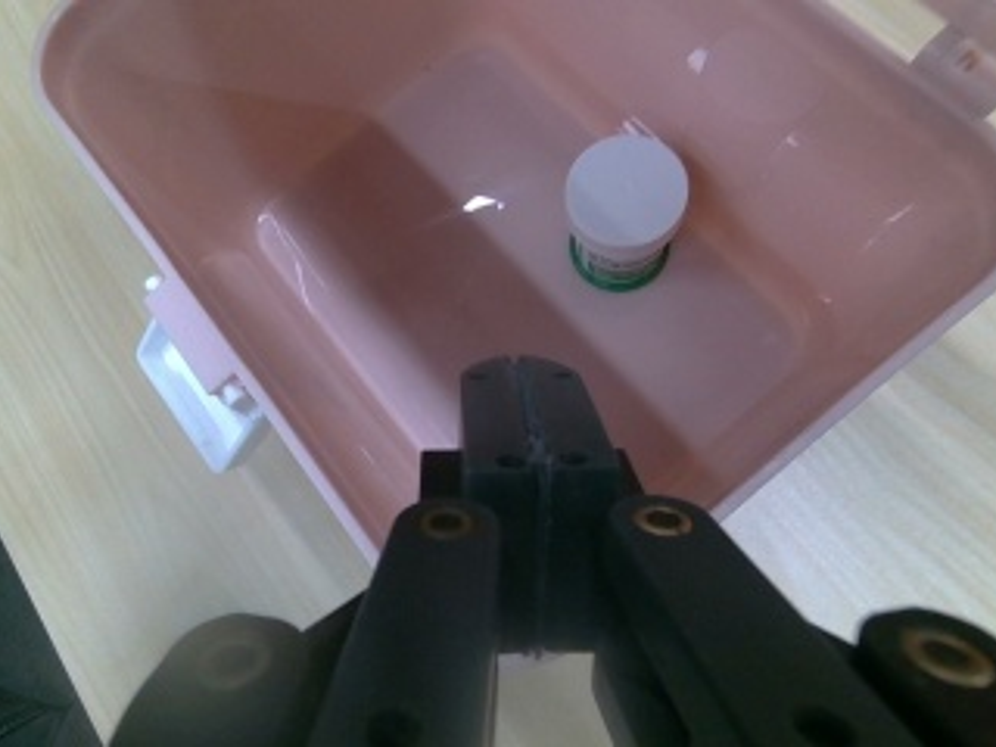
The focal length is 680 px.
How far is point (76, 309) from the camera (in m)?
0.318
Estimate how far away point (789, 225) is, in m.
0.239
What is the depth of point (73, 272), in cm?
32.2
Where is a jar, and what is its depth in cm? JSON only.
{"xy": [627, 213], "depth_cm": 22.3}
